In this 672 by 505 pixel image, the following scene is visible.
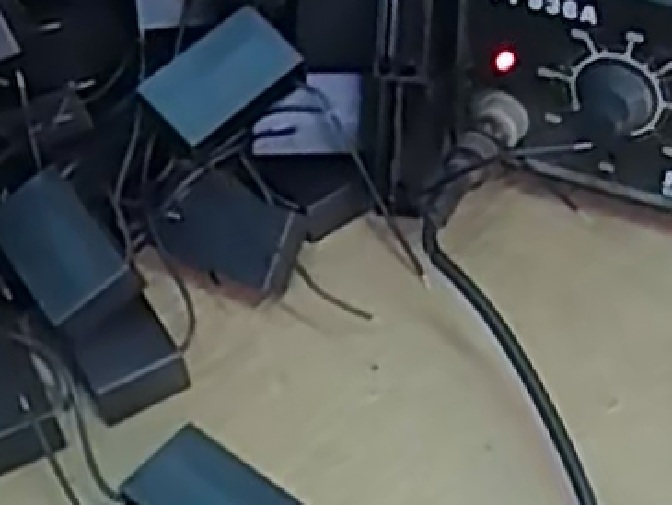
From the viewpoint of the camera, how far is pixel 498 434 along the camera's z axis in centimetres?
37.9

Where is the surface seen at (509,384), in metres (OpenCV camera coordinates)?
(0.055, 0.042, 0.394)

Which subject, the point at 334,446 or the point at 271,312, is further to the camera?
the point at 271,312

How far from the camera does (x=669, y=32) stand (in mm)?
380

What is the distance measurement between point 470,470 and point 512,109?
12.9 cm

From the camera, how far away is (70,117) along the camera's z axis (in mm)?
426

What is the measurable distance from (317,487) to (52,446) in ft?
0.276

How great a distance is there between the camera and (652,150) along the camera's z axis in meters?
0.409

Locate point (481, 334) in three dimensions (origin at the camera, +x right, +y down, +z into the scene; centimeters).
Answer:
(4.8, 2.7, 40.7)

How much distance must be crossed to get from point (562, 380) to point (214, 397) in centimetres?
11.0

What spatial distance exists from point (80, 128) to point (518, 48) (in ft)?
0.494

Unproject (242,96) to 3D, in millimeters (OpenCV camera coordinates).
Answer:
(-30, -50, 403)

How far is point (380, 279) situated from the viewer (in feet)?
1.413

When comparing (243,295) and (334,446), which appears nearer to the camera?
(334,446)

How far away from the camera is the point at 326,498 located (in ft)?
1.212

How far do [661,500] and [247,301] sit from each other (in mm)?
153

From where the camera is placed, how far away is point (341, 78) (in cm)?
43.0

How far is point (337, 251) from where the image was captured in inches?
17.44

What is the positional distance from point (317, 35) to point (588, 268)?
0.123m

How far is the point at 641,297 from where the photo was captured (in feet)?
1.363
